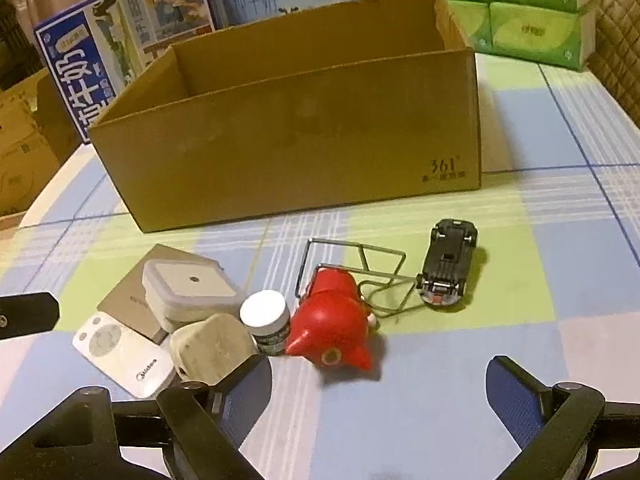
### Would it be false to say the black toy car is to the right of the white-capped jar from the camera's view?
No

### Would the left-right distance between the red toy and the cream plug start shrinking if the red toy rolled toward the left of the picture?
Yes

### If a sideways scanning beam hits the red toy after the cream plug, is it travelling toward the right or left?
Right

### Seen from the camera, does reaching the white-capped jar from its right put the hand between the black toy car and the white-capped jar?
Yes

